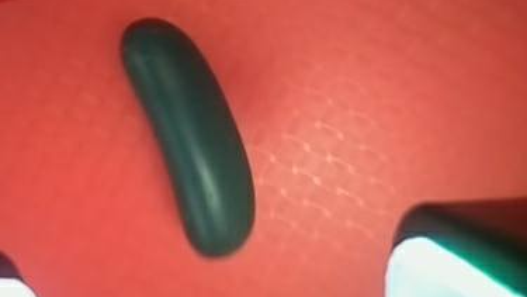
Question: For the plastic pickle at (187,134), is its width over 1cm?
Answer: yes

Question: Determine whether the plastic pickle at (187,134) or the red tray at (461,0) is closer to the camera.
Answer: the plastic pickle

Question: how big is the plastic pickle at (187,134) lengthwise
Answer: approximately 7.9cm

